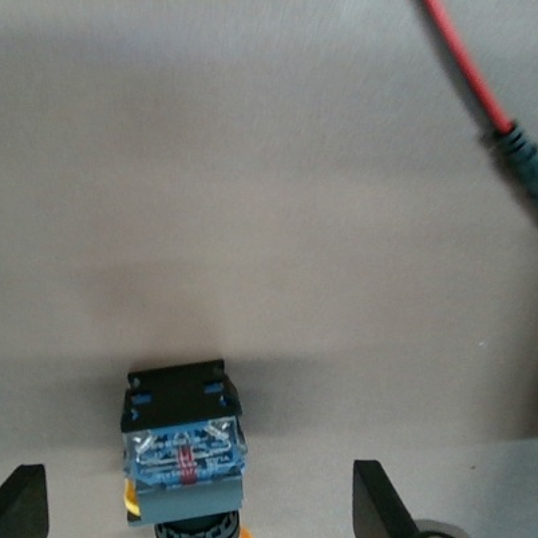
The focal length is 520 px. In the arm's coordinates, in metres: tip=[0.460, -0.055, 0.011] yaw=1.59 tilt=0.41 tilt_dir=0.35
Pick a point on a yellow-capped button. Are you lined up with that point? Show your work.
Yellow-capped button: pixel (185, 467)
Where the gripper would land: (203, 473)
Gap right in the picture ~ -0.006 m
Gap up in the picture ~ 0.009 m
Picture right, in the arm's axes = (cos(yaw), sin(yaw)) = (cos(1.59), sin(1.59)) = (-0.019, 1.000)
Picture up, in the arm's axes = (-sin(yaw), cos(yaw)) = (-1.000, -0.019)
Move = gap right * picture right + gap up * picture up = -0.006 * (-0.019, 1.000) + 0.009 * (-1.000, -0.019) = (-0.009, -0.006) m
New position = tip + move = (0.460, -0.055) + (-0.009, -0.006) = (0.451, -0.061) m
Distance to move = sqrt((-0.009)**2 + (-0.006)**2) = 0.011 m
Lined up (within 0.02 m)? 0.011 < 0.02, so yes
